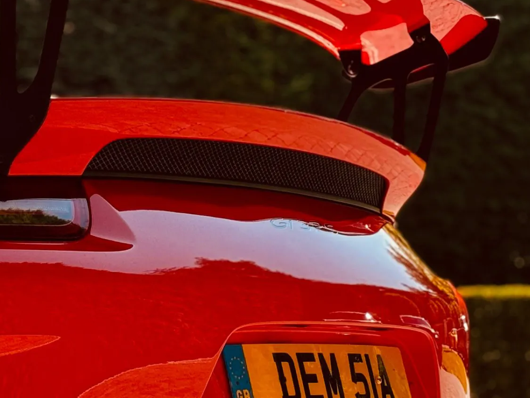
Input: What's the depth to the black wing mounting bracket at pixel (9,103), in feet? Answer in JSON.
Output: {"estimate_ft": 5.6}
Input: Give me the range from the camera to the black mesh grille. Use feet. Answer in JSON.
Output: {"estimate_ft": 6.2}
